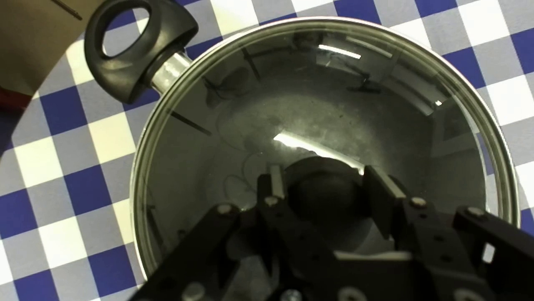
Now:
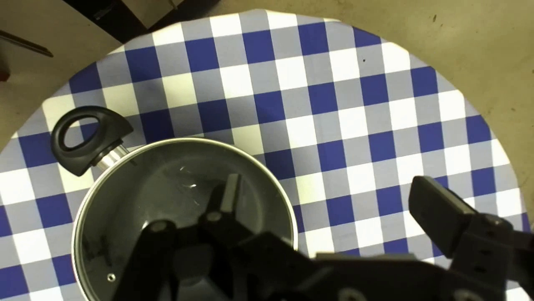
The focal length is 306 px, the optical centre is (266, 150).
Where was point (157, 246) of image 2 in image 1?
on the gripper
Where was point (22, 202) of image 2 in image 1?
[48, 182]
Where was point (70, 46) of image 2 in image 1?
hidden
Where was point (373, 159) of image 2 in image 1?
[525, 69]
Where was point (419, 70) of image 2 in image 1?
out of view
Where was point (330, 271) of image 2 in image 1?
on the gripper
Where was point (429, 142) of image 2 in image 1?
out of view
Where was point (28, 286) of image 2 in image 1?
[60, 299]
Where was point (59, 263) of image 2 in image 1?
[98, 263]
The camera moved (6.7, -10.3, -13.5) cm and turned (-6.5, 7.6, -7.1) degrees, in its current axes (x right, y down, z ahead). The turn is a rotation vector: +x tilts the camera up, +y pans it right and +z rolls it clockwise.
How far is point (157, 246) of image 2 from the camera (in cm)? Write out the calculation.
Match in image 1: it moves with the camera, so can't triangulate
Estimated depth: about 9.8 cm
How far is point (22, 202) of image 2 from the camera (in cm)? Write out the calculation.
Match in image 1: (48, 182)
Lens distortion: small
Corrected for the turn = (48, 182) rotated by (6.5, -7.6, 7.1) degrees = (-20, 116)
Parallax in y = 116 - 202 = -86 px
Pixels from centre = 116 - 150 = -34 px
Depth = (focal length * move down - pixels from centre * move ahead) / parallax = (306 * (-10.3) - (-34) * (-13.5)) / (-86) = (-3151.8 - 459) / (-86) = -3610.8 / (-86) = 42.0 cm
